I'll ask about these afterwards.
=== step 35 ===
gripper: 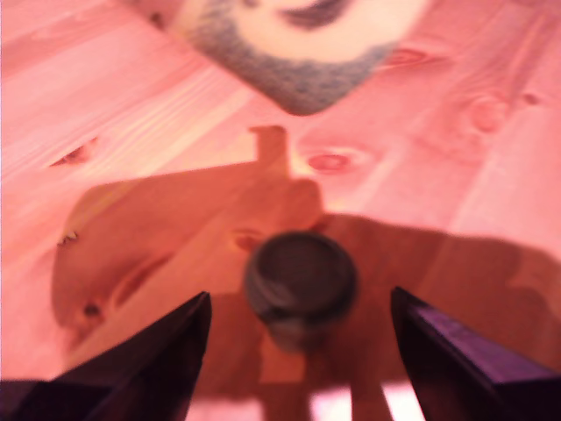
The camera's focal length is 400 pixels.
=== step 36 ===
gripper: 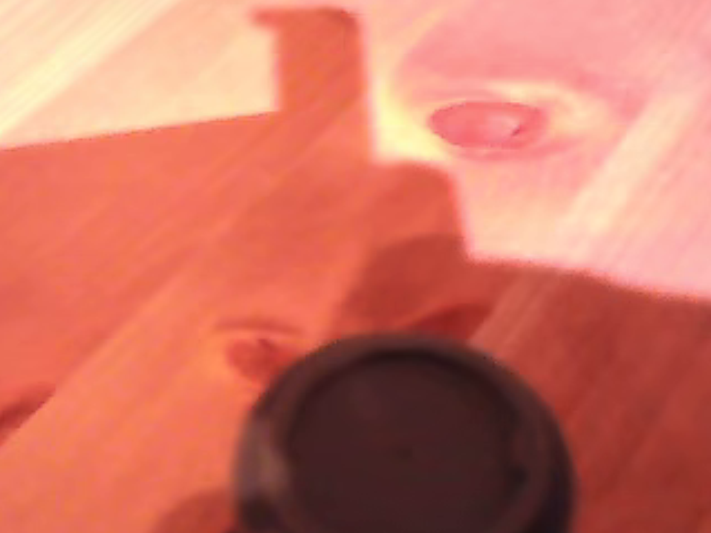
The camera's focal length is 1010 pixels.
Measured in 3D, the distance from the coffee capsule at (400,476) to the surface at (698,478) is 70 millimeters.
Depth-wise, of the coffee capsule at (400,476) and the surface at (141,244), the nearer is the coffee capsule at (400,476).
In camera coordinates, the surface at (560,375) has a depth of 161 millimeters.
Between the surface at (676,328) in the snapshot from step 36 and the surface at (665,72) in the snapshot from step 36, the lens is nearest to the surface at (676,328) in the snapshot from step 36.
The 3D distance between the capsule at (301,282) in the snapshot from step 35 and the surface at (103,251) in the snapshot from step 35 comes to 102 millimeters.
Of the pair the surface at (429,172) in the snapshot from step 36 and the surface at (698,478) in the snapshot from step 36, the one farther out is the surface at (429,172) in the snapshot from step 36.
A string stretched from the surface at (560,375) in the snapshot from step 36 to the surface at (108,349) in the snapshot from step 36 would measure 73 millimeters.
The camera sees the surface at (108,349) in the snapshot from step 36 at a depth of 161 millimeters.
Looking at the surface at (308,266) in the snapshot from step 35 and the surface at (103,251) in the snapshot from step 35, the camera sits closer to the surface at (308,266) in the snapshot from step 35.
